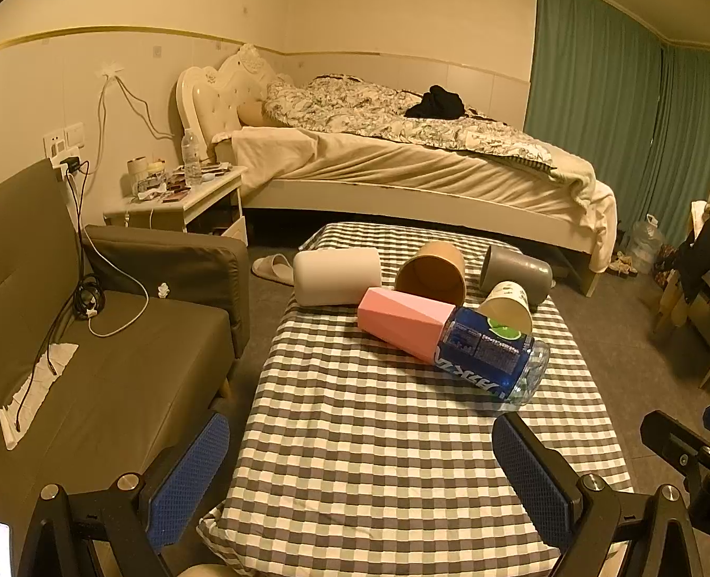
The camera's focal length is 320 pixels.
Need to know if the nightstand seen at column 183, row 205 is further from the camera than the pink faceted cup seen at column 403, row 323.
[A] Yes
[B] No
A
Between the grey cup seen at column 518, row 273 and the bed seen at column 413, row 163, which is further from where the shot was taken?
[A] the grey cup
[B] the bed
B
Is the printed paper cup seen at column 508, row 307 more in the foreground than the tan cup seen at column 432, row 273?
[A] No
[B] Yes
B
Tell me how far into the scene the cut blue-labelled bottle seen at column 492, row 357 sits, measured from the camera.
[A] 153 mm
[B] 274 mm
B
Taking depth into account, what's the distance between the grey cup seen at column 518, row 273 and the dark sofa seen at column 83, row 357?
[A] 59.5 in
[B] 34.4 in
B
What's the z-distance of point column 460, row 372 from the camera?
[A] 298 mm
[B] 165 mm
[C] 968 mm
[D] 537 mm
A
